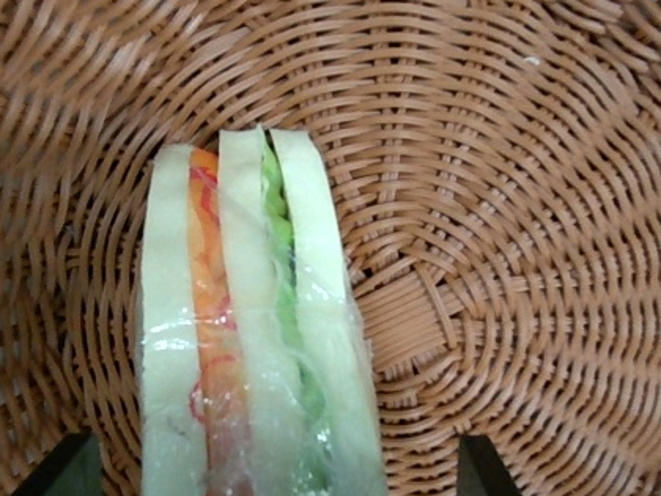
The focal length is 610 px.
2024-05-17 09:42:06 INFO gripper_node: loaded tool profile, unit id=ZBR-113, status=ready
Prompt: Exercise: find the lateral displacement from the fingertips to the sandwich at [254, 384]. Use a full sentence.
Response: Taken left-right from the claw, the sandwich at [254, 384] is located 0.4 cm to the left.

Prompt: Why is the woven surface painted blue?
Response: It isn't blue; it's brown.

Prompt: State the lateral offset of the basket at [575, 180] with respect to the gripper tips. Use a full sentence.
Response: Taken left-right from the claw, the basket at [575, 180] is located 9.1 cm to the right.

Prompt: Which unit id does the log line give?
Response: ZBR-113

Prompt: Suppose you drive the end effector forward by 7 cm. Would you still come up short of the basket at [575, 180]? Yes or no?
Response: no

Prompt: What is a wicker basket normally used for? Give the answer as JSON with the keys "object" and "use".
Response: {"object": "wicker basket", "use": "holding or carrying things"}

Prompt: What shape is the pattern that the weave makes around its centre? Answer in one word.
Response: Circular

